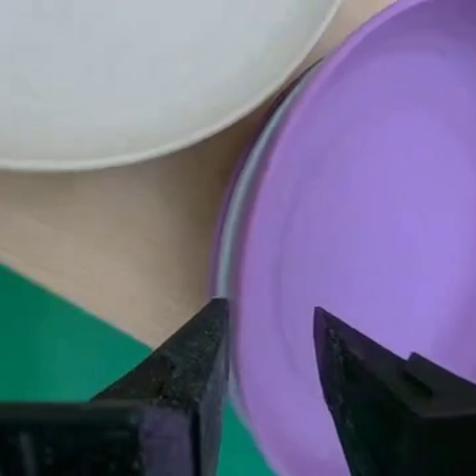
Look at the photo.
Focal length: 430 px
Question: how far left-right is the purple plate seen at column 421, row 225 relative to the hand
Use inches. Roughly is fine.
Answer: With respect to the gripper tips, the lateral displacement of the purple plate seen at column 421, row 225 is 3 inches to the right.

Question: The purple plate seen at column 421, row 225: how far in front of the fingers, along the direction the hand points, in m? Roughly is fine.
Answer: Looking down the gripper's axis, the fingertips are behind the purple plate seen at column 421, row 225 by 0.11 meters.

